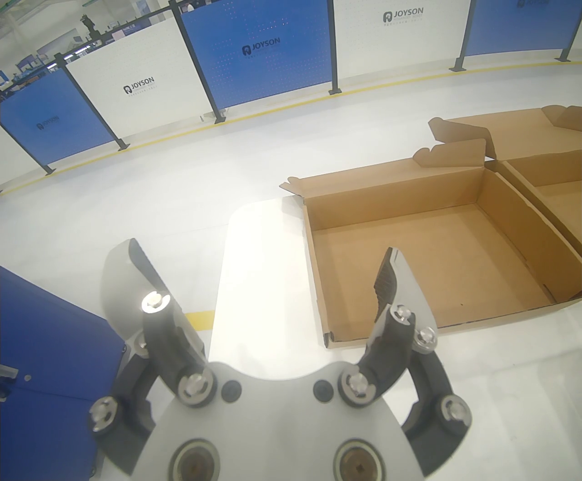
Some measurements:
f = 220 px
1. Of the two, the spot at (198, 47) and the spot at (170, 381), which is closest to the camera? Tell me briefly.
That would be the spot at (170, 381).
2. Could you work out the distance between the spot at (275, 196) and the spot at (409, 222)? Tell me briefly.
Around 133.7 cm.
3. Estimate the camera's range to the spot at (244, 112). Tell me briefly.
287.7 cm.
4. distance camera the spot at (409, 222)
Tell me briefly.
It's about 38.1 cm away.
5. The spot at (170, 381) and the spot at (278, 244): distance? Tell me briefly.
35.7 cm or so.
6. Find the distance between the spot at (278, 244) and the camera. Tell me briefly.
About 41.9 cm from the camera.
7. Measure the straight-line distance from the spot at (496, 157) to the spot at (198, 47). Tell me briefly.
300.2 cm or so.
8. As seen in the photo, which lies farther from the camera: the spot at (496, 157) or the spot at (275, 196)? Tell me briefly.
the spot at (275, 196)
